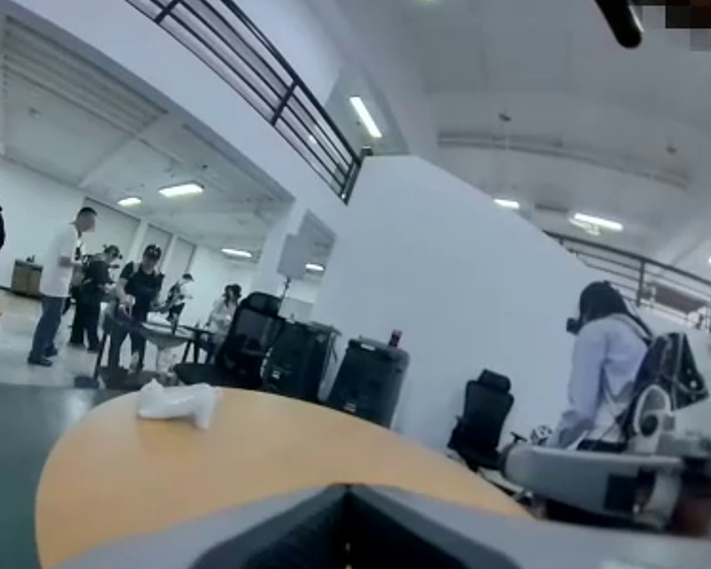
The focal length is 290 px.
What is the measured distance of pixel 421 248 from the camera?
139.27 inches

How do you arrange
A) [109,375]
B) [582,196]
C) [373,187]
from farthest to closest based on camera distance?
[582,196]
[373,187]
[109,375]

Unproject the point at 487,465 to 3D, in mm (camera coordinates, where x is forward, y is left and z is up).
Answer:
(2057, -1182, -1496)

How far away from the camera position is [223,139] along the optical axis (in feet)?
8.082

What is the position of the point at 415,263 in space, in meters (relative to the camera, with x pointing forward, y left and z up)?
(3.492, -0.717, 0.260)

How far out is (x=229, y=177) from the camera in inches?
146.86

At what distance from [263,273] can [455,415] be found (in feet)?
8.571

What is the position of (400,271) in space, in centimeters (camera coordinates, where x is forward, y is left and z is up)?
(352.7, -54.1, 16.7)

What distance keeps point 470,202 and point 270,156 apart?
2.383 m

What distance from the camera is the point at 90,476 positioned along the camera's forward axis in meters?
0.229

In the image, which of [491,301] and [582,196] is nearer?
[491,301]

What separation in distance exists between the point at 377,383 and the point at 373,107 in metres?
4.655

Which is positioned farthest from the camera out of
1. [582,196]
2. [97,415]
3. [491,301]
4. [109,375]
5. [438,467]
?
[582,196]

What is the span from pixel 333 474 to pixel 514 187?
7.504 meters

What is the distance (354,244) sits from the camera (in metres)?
3.903

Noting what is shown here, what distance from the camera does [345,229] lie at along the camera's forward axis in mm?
4052

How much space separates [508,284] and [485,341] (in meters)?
0.689

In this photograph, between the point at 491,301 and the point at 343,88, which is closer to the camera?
the point at 491,301

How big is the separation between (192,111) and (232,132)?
431 millimetres

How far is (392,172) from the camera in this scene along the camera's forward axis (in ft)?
13.549

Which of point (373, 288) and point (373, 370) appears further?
point (373, 288)

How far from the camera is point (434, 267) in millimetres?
3394

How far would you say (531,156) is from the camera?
5.513 meters
